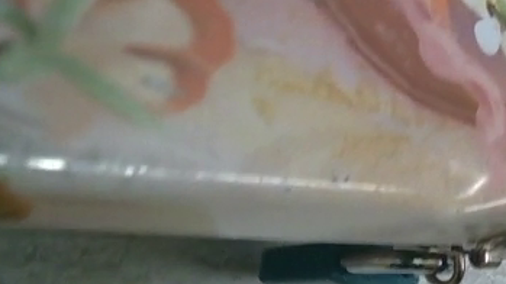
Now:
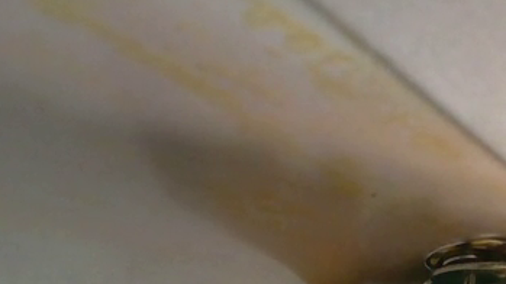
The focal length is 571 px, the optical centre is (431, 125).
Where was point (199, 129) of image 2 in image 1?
out of view
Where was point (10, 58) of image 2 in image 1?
out of view
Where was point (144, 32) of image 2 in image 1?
out of view
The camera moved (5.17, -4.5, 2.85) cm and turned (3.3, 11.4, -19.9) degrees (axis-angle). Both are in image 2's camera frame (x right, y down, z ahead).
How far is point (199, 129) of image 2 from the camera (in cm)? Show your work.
Same point in image 1: out of view, so can't triangulate
Estimated depth ≈ 6.1 cm
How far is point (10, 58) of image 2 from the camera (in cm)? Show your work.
Same point in image 1: out of view, so can't triangulate
Estimated depth ≈ 5.2 cm
